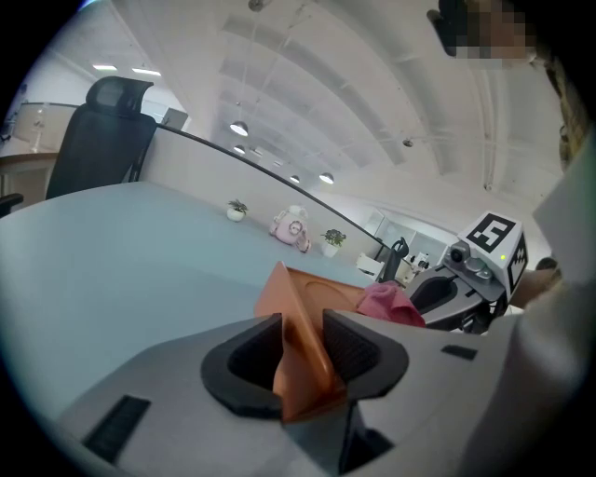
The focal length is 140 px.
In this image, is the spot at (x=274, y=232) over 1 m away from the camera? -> No
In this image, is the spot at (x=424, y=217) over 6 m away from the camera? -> No
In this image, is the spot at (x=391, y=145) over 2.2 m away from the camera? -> Yes
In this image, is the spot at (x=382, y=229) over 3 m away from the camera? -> Yes
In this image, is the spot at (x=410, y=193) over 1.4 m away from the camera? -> Yes
